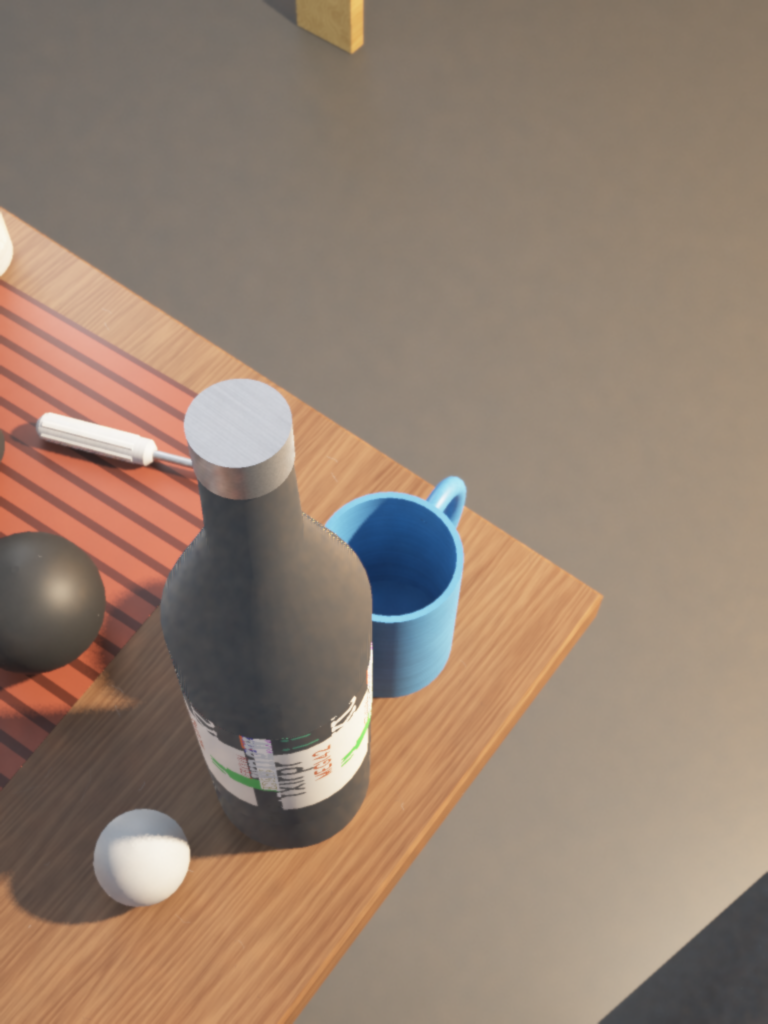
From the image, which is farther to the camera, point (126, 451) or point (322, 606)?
point (126, 451)

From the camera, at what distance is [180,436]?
0.700 meters

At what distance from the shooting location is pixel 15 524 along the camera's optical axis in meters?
0.670

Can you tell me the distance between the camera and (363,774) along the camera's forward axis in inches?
22.03

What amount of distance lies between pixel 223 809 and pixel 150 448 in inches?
8.13

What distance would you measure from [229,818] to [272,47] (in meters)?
1.957

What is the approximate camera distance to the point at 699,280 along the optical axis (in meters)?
1.993

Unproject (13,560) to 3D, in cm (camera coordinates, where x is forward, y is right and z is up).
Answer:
(57.9, -17.5, -2.3)

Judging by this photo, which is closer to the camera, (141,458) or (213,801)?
(213,801)

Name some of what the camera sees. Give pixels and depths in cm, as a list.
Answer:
- bottle (269, 629): 40.3 cm

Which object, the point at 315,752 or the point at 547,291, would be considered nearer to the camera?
the point at 315,752

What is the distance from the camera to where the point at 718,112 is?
2.192 m

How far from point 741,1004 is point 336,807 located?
0.215 meters

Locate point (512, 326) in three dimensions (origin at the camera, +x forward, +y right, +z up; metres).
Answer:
(1.940, 0.203, 0.293)

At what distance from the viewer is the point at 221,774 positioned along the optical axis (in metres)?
0.516

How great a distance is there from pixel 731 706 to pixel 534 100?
3.824ft

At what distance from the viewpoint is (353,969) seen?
144.9 centimetres

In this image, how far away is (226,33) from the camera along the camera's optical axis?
2.280m
